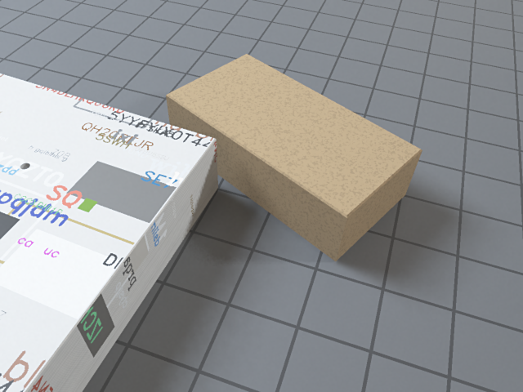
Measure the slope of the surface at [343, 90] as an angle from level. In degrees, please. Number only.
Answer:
0
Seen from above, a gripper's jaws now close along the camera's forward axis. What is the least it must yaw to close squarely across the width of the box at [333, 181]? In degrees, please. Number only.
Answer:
44
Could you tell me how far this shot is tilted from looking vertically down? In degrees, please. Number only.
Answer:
43
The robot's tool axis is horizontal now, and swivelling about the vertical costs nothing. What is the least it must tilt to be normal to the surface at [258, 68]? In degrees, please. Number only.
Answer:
90
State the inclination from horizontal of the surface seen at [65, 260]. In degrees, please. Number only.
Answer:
0
